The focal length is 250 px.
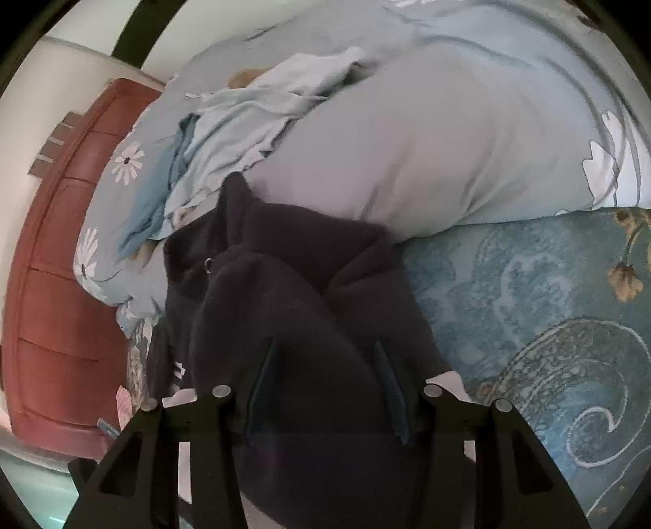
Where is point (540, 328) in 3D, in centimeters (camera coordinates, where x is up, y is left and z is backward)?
(-2.7, -11.8, -9.9)

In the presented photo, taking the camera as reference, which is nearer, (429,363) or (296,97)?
(429,363)

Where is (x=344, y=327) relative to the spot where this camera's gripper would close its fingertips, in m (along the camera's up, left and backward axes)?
(0.012, -0.009, -0.004)

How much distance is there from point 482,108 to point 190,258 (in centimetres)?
29.1

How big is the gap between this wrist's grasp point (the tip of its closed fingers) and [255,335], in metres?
0.040

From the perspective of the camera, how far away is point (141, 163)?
50.1 centimetres

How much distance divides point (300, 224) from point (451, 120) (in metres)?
0.120

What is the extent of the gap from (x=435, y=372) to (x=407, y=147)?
0.416 feet

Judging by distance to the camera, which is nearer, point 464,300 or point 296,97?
point 464,300

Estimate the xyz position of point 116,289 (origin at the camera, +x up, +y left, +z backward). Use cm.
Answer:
(-2.2, 52.4, -46.5)

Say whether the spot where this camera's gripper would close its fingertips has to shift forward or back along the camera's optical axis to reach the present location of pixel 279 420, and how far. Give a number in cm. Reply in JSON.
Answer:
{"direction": "back", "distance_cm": 3.4}

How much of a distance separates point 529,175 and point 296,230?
14.8cm

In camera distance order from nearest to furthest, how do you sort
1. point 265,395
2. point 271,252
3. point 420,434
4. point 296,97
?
point 420,434, point 265,395, point 271,252, point 296,97

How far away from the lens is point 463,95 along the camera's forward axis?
0.367 feet

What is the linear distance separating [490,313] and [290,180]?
0.173 meters

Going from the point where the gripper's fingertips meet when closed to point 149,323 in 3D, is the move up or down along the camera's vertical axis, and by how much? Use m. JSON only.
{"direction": "down", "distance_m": 0.072}

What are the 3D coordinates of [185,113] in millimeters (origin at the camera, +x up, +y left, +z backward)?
(483, 408, -518)

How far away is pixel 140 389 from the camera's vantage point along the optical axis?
50.3cm

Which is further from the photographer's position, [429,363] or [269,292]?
[269,292]

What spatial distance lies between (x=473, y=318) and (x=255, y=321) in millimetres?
124

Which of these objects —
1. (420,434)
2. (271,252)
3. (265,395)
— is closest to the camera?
(420,434)

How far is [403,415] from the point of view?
72 mm

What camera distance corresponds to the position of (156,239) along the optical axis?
0.377 meters

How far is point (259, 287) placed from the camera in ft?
0.462

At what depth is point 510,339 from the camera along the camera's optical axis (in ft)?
0.359

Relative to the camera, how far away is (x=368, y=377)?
10.4 cm

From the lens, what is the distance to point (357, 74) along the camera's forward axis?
0.179 m
